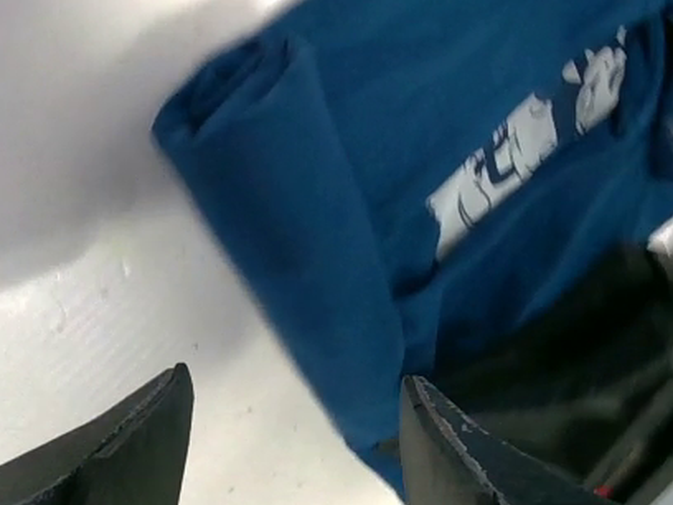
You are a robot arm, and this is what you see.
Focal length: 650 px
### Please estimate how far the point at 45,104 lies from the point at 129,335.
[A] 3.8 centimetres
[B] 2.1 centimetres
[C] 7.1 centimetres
C

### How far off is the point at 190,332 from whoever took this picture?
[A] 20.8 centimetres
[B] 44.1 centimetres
A

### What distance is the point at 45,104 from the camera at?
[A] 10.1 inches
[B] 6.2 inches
B

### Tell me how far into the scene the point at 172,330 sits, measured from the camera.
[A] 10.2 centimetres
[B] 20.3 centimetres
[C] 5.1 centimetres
B

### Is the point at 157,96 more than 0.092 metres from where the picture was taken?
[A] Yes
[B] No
A

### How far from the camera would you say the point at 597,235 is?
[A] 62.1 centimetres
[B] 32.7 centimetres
B

